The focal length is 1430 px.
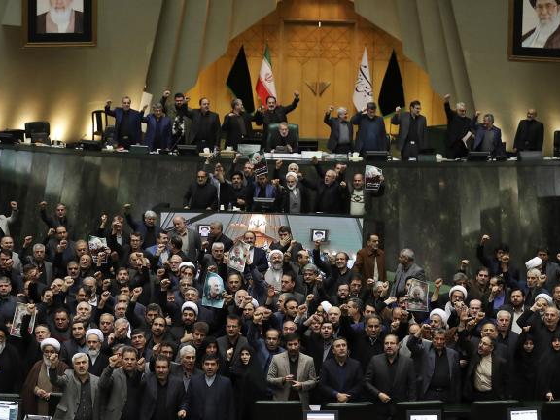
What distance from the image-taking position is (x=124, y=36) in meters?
26.3

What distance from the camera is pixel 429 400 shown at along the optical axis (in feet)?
45.3

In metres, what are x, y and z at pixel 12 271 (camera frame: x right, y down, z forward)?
(-3.15, 0.73, 16.74)

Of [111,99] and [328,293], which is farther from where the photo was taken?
[111,99]

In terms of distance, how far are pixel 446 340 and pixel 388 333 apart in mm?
598

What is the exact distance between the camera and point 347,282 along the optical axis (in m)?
16.7

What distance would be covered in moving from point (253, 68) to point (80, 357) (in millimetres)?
17120

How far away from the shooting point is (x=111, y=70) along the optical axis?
26461 mm

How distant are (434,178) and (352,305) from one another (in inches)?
233

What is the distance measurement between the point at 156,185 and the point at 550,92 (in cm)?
911

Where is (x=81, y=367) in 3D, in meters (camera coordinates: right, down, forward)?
(-1.79, 1.41, 12.81)

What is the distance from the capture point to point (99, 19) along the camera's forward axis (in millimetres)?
26145

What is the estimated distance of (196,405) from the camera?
42.9 feet

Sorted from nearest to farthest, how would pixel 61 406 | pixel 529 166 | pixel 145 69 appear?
pixel 61 406, pixel 529 166, pixel 145 69

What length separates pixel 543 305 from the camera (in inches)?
587

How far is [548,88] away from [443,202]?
6.97 metres

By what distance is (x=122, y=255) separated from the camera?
18.0 m

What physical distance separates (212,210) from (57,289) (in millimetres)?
4124

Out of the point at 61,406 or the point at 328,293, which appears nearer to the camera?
the point at 61,406

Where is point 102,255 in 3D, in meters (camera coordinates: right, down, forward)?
(-2.11, 0.54, 16.92)

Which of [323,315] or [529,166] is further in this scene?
[529,166]

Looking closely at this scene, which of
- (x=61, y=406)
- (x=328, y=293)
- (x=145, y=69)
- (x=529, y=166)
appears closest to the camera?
(x=61, y=406)

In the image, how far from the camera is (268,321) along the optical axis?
14.5 meters
